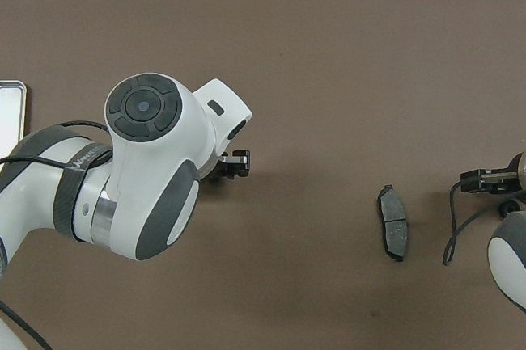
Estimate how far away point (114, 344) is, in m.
0.842
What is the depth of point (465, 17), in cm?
92.1
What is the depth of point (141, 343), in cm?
84.5
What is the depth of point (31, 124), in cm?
88.1
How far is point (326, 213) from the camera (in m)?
0.872
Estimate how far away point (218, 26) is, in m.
0.908
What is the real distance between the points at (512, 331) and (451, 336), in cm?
9.4
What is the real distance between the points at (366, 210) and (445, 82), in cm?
24.7
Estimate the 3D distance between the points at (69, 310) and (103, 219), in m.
0.394
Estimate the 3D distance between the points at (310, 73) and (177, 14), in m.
0.239
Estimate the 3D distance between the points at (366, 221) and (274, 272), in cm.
16.3
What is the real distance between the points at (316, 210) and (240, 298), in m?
0.180
